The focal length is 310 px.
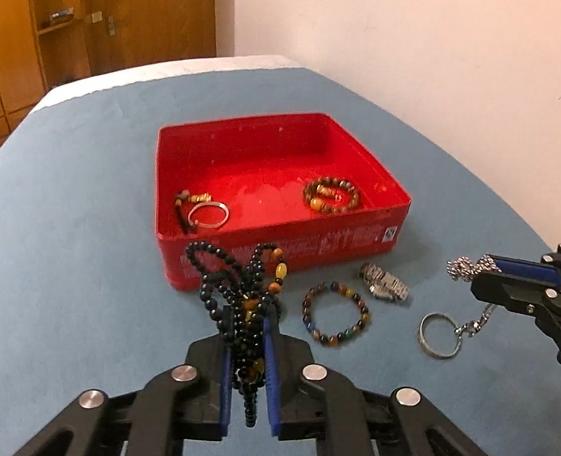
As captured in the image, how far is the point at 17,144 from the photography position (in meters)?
0.492

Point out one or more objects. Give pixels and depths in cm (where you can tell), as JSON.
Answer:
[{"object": "multicoloured bead bracelet", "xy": [336, 314]}, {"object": "long black bead necklace", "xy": [242, 280]}, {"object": "red box", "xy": [283, 241]}, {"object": "silver watch", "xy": [385, 283], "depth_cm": 28.1}, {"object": "silver bangle", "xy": [208, 214]}, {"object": "ring", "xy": [438, 335]}]

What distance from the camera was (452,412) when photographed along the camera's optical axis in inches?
7.57

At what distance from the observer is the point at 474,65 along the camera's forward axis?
0.475 meters

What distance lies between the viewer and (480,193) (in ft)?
1.501

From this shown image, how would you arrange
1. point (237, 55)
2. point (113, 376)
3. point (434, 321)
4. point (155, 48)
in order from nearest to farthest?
point (113, 376)
point (434, 321)
point (237, 55)
point (155, 48)

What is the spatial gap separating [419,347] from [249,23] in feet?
6.005

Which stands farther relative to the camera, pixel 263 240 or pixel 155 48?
pixel 155 48

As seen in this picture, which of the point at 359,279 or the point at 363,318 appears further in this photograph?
the point at 359,279

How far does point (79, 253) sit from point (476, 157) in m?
0.728

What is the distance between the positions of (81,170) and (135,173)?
0.357 feet

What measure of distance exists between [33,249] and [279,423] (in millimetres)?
370

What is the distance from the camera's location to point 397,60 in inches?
26.72

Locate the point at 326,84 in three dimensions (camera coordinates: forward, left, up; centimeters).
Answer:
(84.4, -14.8, 43.4)

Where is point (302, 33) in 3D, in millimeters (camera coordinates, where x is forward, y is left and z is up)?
(1049, -110, 783)

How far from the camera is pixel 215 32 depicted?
7.136 feet

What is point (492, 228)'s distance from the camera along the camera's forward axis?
15.21 inches

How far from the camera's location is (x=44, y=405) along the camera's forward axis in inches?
6.29
